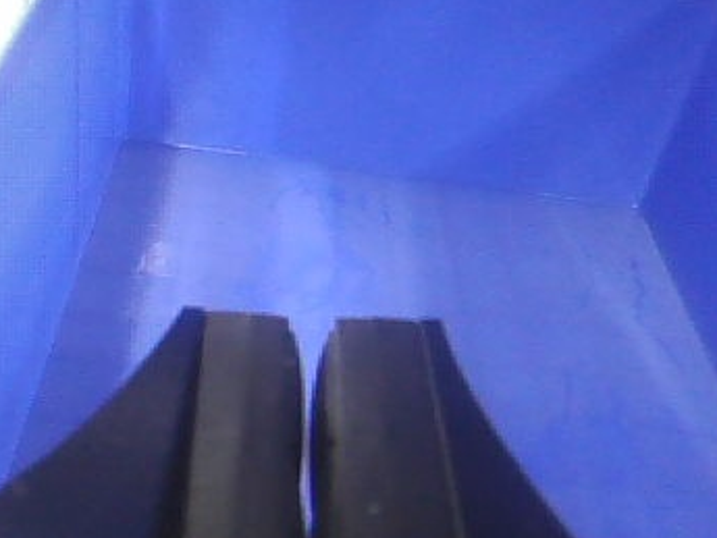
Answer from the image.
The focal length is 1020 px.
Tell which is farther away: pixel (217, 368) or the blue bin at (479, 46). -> The blue bin at (479, 46)
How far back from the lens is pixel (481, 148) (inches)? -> 23.2 inches
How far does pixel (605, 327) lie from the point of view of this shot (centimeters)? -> 52.8 centimeters
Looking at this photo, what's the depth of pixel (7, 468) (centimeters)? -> 38.4 centimeters
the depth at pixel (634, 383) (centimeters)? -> 49.9 centimeters
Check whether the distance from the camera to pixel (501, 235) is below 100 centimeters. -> Yes
